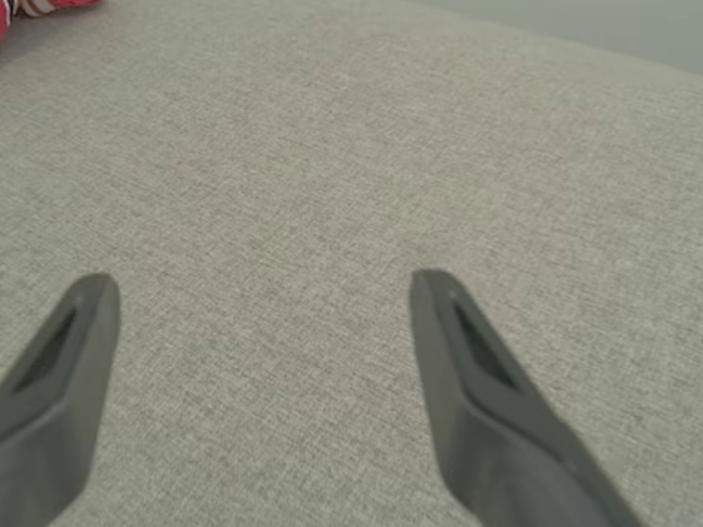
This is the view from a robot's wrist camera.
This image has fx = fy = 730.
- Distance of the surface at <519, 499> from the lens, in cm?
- The depth is 7.8 cm.
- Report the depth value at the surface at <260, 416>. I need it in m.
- I'd estimate 0.210 m.
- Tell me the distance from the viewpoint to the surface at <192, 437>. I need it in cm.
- It's about 20.5 cm away.
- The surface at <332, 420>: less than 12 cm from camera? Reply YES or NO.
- NO
